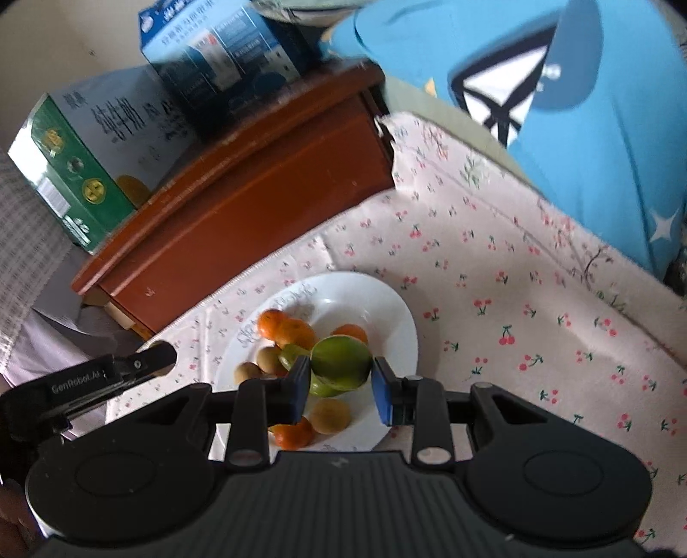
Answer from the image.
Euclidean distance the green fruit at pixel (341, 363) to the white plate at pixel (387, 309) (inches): 5.5
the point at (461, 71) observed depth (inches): 6.2
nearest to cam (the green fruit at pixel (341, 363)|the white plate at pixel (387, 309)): green fruit
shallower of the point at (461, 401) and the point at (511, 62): point at (461, 401)
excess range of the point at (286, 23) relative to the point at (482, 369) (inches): 6.8
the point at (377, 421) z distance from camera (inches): 8.1
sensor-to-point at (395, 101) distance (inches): 11.6
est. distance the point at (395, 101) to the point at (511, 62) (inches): 8.0
